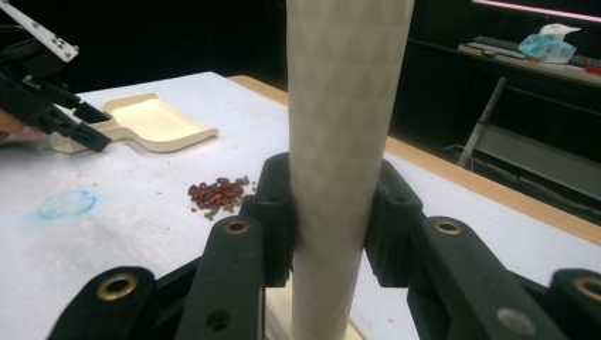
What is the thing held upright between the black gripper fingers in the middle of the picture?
It is a cream-coloured handle or tube with a faceted diamond pattern.
Quick one: depth of the point at (553, 102)?
1.30 meters
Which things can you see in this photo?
Black grippers, a cream patterned handle, a cream dustpan, a pile of beans, a white-topped table, a tissue pack
between the point at (574, 217) and the point at (131, 193) which is further from camera
the point at (574, 217)
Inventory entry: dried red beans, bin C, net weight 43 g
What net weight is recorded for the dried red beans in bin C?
43 g
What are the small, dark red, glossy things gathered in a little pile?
They look like dried red beans.
What's the camera's distance to the dustpan at (156, 123)?
0.48 meters
How far do you reckon the beans at (220, 191) is from the point at (553, 102)?
1.54 meters
